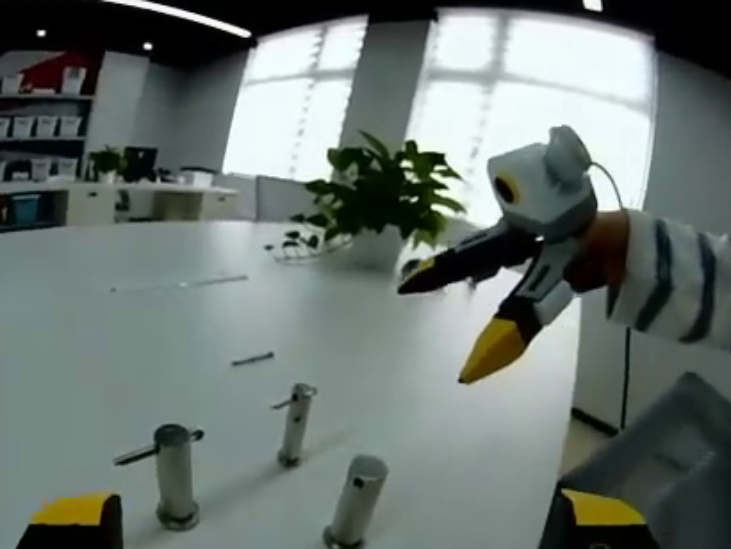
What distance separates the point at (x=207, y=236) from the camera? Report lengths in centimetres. 96.1 centimetres.
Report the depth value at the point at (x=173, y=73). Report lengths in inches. 187.5 inches.
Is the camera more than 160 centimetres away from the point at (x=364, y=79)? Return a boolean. True
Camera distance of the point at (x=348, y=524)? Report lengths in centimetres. 16.8 centimetres.
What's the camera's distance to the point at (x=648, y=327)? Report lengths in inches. 9.9 inches.
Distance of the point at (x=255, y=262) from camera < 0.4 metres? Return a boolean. False
